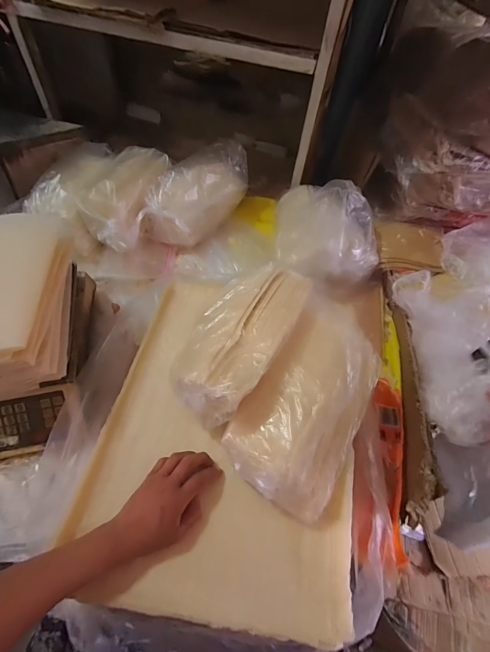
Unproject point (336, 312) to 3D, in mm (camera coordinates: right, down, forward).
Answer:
(149, -22, 497)

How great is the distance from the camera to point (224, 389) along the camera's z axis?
390 mm

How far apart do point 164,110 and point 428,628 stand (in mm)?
1731

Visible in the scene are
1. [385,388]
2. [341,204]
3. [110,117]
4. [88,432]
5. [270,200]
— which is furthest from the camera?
[110,117]

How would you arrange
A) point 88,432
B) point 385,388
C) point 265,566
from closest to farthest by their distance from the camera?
point 265,566 < point 88,432 < point 385,388

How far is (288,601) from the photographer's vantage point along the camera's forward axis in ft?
1.177

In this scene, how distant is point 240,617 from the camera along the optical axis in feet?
1.135

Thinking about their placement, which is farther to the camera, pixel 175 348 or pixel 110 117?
pixel 110 117

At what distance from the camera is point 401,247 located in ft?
2.474

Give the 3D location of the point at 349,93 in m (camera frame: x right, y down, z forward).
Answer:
(0.365, -0.808, 1.063)

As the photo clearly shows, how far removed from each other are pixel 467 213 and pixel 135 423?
88.3cm

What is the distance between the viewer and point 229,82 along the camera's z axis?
1061 millimetres

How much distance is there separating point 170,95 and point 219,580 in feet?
4.712

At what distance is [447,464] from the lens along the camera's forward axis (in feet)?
1.927

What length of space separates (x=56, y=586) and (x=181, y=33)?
0.956m

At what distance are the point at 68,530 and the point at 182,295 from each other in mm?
393

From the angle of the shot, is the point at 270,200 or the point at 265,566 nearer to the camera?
the point at 265,566

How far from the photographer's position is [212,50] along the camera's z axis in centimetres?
65.8

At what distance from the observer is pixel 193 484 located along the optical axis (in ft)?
1.290

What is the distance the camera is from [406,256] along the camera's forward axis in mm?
747

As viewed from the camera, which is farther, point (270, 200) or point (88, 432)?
point (270, 200)

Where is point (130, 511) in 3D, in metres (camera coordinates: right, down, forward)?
(-0.142, 0.230, 0.378)

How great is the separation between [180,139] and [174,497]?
1.192 m
